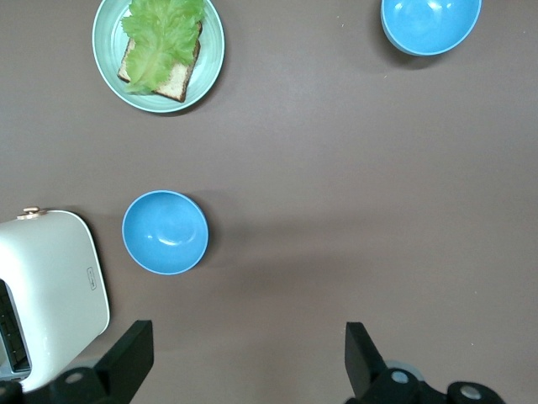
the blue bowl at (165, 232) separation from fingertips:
16 inches.
